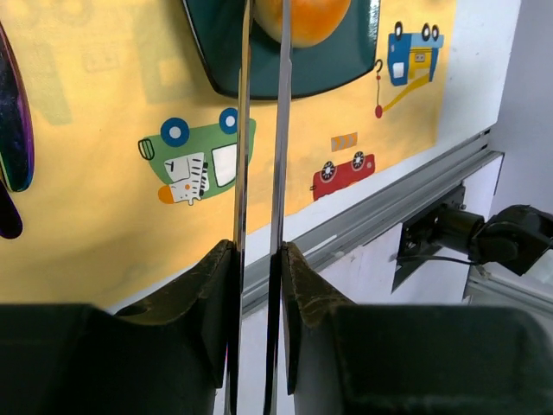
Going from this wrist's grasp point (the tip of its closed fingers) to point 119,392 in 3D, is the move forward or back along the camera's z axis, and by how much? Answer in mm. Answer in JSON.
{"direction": "back", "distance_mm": 102}

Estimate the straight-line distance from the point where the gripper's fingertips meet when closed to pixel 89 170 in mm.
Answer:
107

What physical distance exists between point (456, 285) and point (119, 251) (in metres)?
0.756

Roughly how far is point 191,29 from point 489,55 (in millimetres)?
521

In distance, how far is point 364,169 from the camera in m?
0.367

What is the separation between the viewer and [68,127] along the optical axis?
17.3 cm

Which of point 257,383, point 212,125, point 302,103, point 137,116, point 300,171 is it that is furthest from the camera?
point 257,383

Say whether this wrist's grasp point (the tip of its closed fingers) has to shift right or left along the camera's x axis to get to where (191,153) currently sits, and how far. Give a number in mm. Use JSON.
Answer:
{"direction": "left", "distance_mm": 47}

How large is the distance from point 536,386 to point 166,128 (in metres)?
0.209

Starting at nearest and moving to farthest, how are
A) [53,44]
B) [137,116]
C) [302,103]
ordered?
[53,44]
[137,116]
[302,103]

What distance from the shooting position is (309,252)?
13.66 inches

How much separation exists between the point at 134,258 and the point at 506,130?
0.734 metres

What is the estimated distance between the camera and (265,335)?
326mm

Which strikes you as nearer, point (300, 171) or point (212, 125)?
point (212, 125)

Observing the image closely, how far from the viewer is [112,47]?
175 millimetres

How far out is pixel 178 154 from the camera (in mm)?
218

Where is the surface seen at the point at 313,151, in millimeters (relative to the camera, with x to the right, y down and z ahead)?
(39, -53, 303)

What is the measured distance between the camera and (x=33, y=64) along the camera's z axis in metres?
0.156

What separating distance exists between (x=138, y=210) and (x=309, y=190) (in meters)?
0.159

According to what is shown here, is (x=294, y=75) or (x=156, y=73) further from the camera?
(x=294, y=75)

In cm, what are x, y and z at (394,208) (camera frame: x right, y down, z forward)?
(16.4, -0.3, 44.6)

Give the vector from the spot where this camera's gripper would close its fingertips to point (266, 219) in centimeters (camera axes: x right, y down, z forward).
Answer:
(0.2, -1.0, 14.0)

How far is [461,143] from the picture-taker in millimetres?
538

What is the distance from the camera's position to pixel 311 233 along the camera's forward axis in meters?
0.339

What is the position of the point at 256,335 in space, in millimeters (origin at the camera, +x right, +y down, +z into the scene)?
(-13, 117, 317)

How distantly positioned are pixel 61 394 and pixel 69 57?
0.582ft
